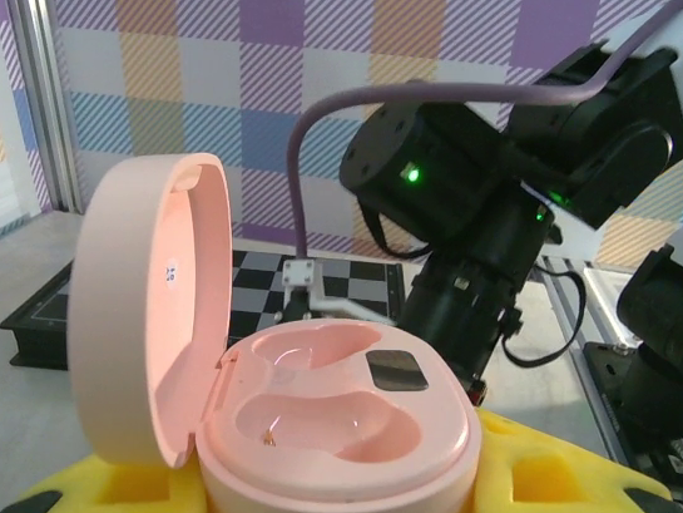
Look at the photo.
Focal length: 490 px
Can you tell me which is farther away, the spot at pixel (549, 90) or the spot at pixel (652, 492)?
The spot at pixel (549, 90) is the more distant one.
Find the depth of the pink case at (344, 420). Report lengths in cm.
Somewhere near 6.9 cm.
Which is closer to the camera if you compare the spot at pixel (280, 105) and the spot at pixel (105, 405)?
The spot at pixel (105, 405) is in front.
Need depth of the spot at pixel (320, 141) from the camera. Report lengths in cm.
The depth is 69.7 cm.
